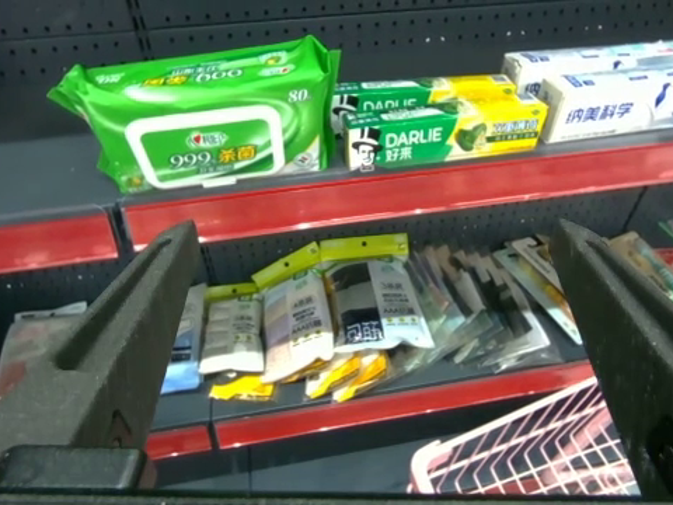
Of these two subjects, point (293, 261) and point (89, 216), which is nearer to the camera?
point (89, 216)

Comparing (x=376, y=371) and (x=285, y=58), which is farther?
(x=376, y=371)

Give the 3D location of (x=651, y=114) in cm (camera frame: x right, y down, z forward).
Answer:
(34.2, -15.0, 49.2)

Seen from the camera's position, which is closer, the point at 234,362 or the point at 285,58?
the point at 285,58

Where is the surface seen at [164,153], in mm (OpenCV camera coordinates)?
(-137, -79, 367)

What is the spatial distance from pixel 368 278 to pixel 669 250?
0.76 m

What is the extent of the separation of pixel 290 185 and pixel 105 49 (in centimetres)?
35.4

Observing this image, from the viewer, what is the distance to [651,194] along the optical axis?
1.01 meters

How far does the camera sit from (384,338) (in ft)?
2.58

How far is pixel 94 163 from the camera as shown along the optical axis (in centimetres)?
45.4

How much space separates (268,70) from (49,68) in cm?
39.1

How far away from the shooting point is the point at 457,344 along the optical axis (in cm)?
90.9

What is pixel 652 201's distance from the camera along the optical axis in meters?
1.04

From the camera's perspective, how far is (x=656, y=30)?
724mm

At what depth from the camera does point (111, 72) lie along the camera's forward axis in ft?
1.21

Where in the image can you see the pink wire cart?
[548, 449]

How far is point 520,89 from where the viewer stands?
46.5cm

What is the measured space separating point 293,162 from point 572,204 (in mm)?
818
